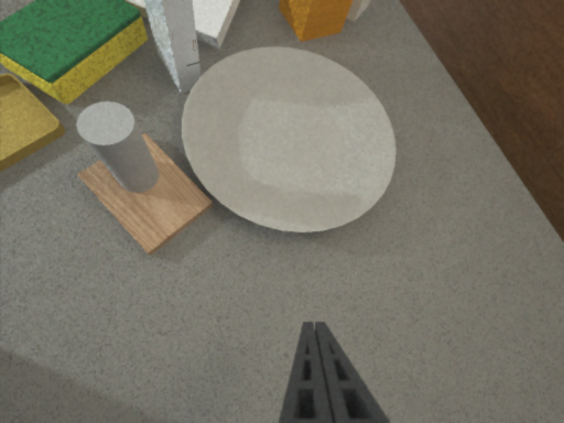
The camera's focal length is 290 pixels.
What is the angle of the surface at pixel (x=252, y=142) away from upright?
Around 90°.

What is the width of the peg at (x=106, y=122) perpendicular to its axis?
Around 31 mm.

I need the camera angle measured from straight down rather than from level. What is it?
Around 23°.

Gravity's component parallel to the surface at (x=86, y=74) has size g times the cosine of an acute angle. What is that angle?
Around 0°.

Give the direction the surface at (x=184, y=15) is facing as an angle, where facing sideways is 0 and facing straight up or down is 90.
Around 0°.

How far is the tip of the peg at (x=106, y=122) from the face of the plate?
Around 67 mm.

